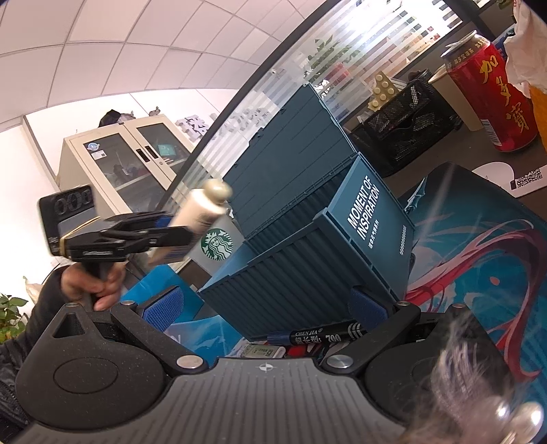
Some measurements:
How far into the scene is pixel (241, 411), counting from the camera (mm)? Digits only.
40
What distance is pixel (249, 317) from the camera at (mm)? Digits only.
266
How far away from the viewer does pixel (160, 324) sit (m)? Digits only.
0.108
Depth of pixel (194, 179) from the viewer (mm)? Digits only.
739
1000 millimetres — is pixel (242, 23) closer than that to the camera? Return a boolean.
False
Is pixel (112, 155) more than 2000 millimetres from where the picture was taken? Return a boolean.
False
